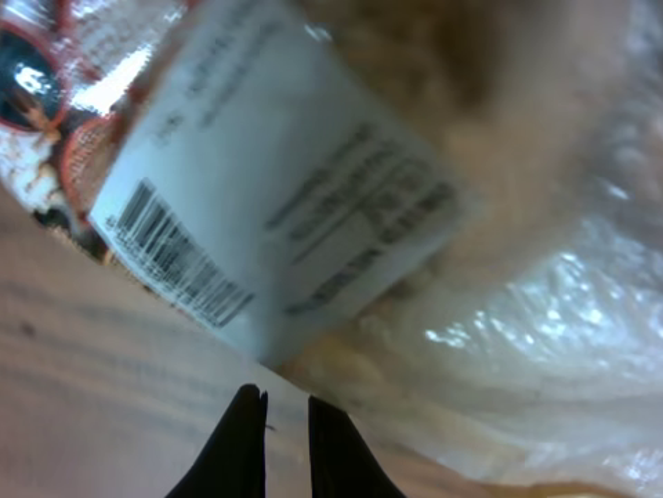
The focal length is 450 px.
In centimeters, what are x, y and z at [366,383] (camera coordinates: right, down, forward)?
(0.9, 3.4, 11.4)

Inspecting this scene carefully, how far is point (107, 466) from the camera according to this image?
14.8 centimetres

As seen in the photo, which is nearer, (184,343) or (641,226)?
(641,226)

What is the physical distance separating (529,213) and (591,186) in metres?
0.012

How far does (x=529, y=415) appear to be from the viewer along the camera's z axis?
115 millimetres

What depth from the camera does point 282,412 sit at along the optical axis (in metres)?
0.125

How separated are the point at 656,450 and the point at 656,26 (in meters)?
0.100

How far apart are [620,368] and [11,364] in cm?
16.4

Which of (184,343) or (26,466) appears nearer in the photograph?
(184,343)

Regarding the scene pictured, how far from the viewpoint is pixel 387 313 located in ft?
0.350

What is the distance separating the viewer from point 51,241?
0.342ft

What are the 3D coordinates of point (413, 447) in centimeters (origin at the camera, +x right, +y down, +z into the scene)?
(2.3, 5.5, 12.6)

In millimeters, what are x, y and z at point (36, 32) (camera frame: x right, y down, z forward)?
(-51, -37, 73)

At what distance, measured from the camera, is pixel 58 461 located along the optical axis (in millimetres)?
149

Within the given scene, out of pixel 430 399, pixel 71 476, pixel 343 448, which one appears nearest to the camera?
pixel 343 448

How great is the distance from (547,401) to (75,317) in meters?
0.123

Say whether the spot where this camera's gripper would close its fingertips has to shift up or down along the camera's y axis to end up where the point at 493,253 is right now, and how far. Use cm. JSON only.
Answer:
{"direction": "up", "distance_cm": 3.3}

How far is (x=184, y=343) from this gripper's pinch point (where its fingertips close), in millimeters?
40

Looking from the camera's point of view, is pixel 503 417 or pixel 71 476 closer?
pixel 503 417

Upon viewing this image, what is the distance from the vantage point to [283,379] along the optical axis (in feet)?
0.390

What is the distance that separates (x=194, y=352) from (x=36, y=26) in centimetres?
8.0

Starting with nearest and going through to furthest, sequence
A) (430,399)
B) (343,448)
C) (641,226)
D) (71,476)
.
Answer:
(343,448)
(641,226)
(430,399)
(71,476)

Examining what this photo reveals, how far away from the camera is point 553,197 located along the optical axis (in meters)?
0.093

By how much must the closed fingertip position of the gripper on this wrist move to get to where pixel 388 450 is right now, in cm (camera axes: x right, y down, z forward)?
(2.3, 2.3, 3.4)

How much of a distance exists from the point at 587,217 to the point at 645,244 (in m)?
0.013

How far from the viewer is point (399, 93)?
3.28 inches

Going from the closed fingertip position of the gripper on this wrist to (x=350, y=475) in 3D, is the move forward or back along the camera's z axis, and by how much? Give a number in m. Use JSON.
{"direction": "back", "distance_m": 0.034}
